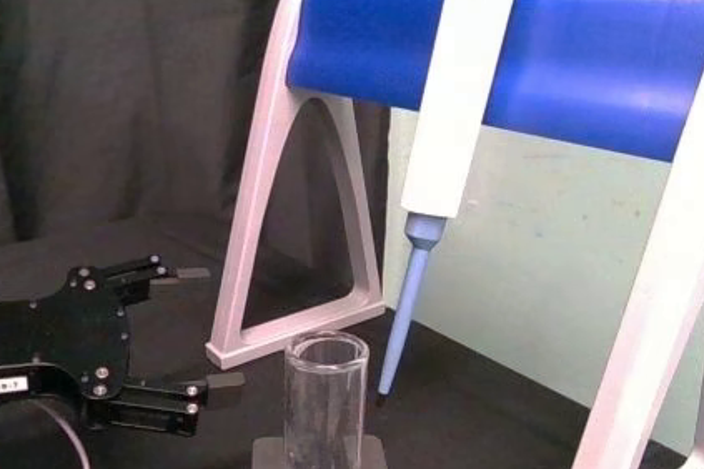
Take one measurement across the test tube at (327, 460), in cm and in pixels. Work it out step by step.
Actual span ~ 1.5 cm
Edge pixels: (287, 460), (358, 460)
Span in pixels = 358 - 287 = 71 px
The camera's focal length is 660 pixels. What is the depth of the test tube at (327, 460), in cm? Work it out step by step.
Distance from the camera = focal length * actual span / span in pixels = 660 * 1.5 / 71 = 13.9 cm
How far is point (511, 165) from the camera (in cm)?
80.5
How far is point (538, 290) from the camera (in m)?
0.834
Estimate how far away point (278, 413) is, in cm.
45.2
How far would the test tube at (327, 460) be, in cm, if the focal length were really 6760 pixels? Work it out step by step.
Distance from the camera = focal length * actual span / span in pixels = 6760 * 1.5 / 71 = 142.8 cm
